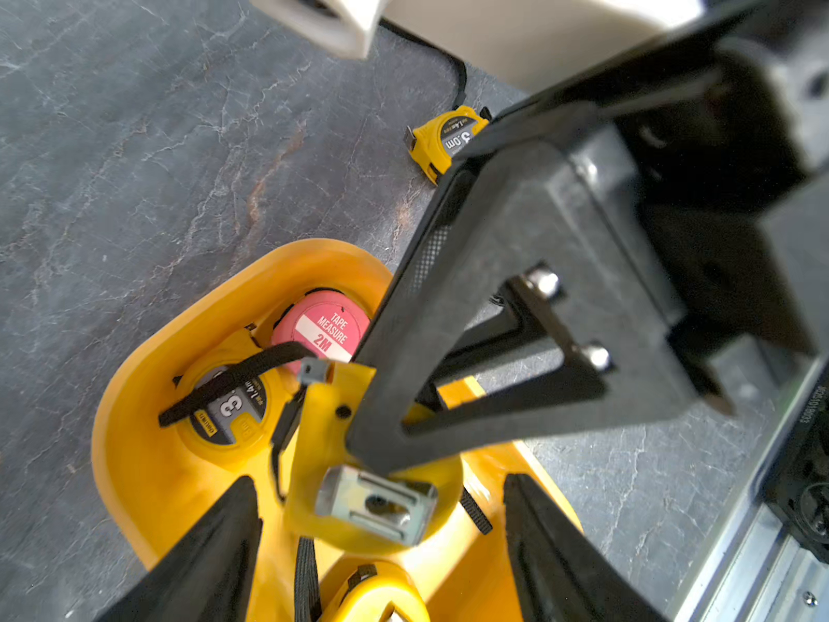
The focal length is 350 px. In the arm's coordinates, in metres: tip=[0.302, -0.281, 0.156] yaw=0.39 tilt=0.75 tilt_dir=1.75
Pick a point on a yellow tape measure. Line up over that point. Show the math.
Yellow tape measure: pixel (338, 430)
Going straight down, the gripper lands at: (377, 497)
Gap right in the picture ~ -0.011 m
Gap up in the picture ~ 0.018 m
Picture right, in the arm's axes = (cos(yaw), sin(yaw)) = (cos(0.39), sin(0.39)) = (0.925, 0.380)
Picture up, in the arm's axes = (-sin(yaw), cos(yaw)) = (-0.380, 0.925)
Move = gap right * picture right + gap up * picture up = -0.011 * (0.925, 0.380) + 0.018 * (-0.380, 0.925) = (-0.017, 0.012) m
Target = tip + move = (0.302, -0.281) + (-0.017, 0.012) = (0.285, -0.269) m
Length of the move = sqrt((-0.017)**2 + 0.012**2) = 0.021 m
Lined up already (within 0.02 m)? 0.021 >= 0.02, so no
